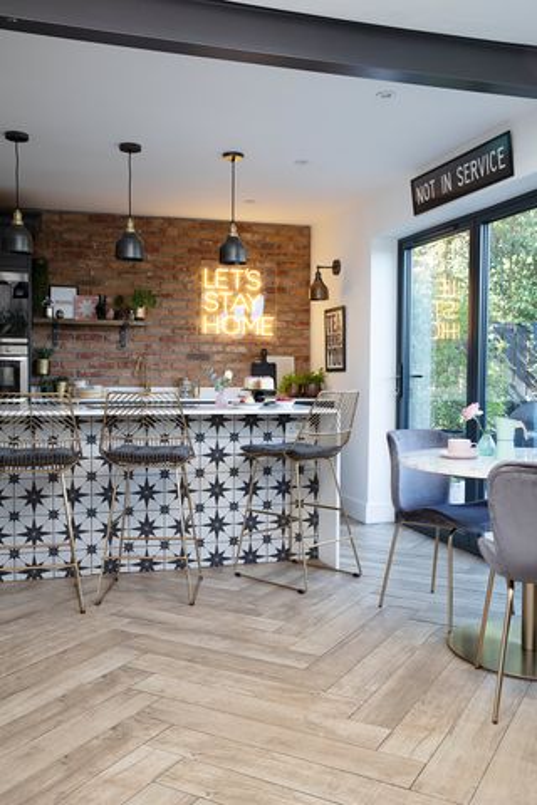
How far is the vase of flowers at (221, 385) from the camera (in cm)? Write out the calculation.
Opposite edges: (225, 369), (225, 405)
Physical size: about 21.9 cm
Apparent size = 405 - 369 = 36 px
Focal length: about 720 px
Distance from the camera = focal length * physical size / apparent size = 720 * 21.9 / 36 = 438.0 cm
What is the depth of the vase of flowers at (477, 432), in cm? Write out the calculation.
Opposite edges: (467, 405), (488, 456)
Physical size: about 24.5 cm
Apparent size = sqrt((488 - 467)^2 + (456 - 405)^2) = 55 px
Distance from the camera = focal length * physical size / apparent size = 720 * 24.5 / 55 = 320.7 cm
